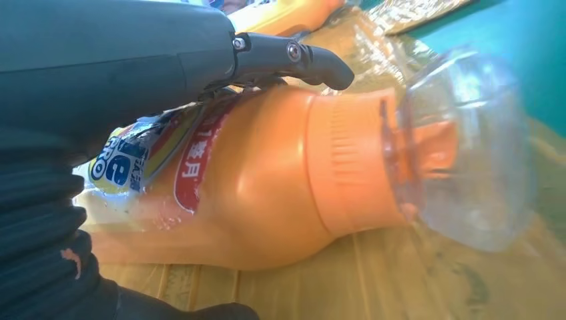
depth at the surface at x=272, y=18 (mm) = 434
